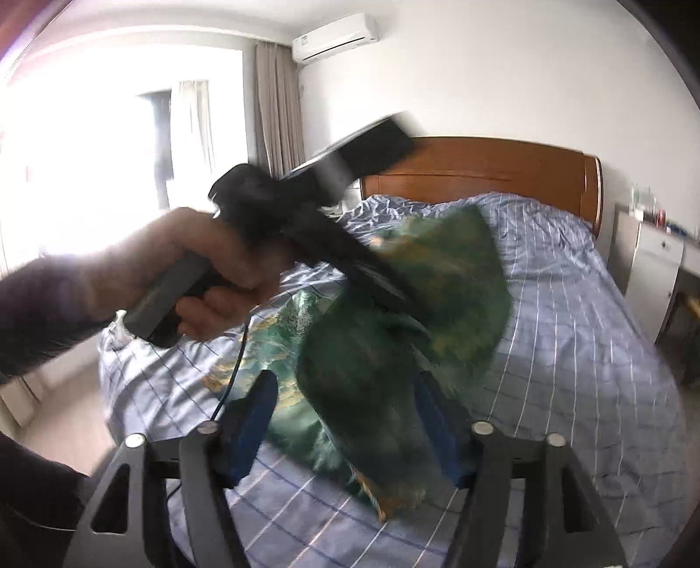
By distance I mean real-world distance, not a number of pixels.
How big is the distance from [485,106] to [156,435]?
2330mm

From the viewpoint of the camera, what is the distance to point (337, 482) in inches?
8.64

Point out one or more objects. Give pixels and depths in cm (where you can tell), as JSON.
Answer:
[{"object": "curtains", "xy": [277, 114], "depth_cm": 210.5}, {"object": "air conditioner", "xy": [334, 37]}, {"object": "brown wooden headboard", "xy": [481, 168], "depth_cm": 148.8}, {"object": "big bed", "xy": [568, 349], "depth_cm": 37.0}]

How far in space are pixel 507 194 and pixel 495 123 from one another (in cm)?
67.3

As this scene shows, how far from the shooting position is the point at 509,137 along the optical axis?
139.3 centimetres

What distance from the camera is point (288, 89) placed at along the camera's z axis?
2028 mm

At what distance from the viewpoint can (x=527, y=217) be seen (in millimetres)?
1127

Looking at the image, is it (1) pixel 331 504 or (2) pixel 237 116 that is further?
(2) pixel 237 116

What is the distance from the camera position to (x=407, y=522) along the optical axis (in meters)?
0.169

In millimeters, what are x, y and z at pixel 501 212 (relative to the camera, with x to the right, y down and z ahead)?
(831, -466, 1200)

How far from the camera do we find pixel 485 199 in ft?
4.237

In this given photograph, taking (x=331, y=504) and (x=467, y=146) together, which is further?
(x=467, y=146)

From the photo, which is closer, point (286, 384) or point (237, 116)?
point (286, 384)

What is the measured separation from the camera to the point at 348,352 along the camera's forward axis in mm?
142

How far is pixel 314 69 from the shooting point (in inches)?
75.82

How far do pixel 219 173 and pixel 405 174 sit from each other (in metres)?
1.947

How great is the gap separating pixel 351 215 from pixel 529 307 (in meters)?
1.222

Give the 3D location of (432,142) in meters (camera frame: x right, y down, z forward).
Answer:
(0.632, -1.126, 1.613)
